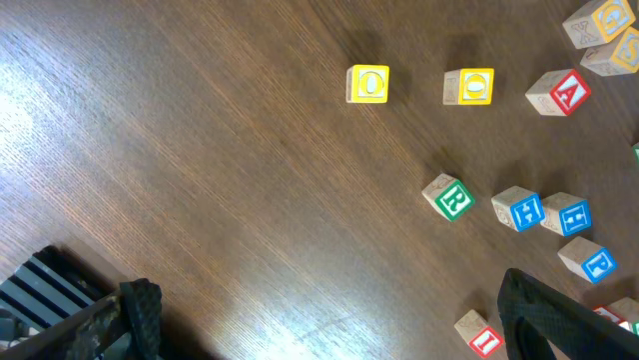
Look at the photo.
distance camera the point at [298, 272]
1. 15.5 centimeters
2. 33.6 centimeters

2.

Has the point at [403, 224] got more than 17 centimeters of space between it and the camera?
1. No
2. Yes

2.

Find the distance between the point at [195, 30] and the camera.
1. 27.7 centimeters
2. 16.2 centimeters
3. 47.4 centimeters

1.

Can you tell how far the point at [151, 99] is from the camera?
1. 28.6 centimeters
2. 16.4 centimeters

1.

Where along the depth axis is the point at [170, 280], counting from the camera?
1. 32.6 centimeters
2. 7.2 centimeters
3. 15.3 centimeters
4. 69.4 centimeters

1.

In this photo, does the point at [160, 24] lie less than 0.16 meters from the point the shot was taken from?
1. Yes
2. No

2.

